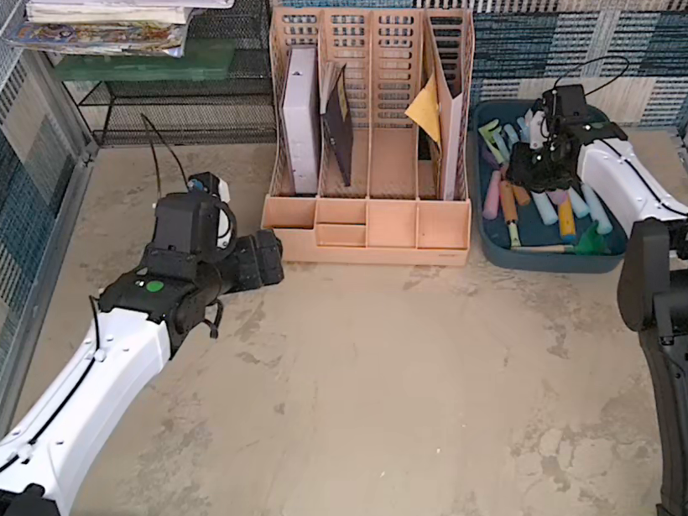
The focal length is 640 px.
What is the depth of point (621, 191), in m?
0.746
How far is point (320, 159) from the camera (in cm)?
108.1
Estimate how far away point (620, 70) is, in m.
1.172
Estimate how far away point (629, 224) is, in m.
0.723
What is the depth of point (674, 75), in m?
1.186
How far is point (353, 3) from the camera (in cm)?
105.8
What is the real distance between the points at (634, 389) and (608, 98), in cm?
56.8
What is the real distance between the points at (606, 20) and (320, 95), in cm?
51.0
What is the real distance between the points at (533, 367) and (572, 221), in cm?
26.4
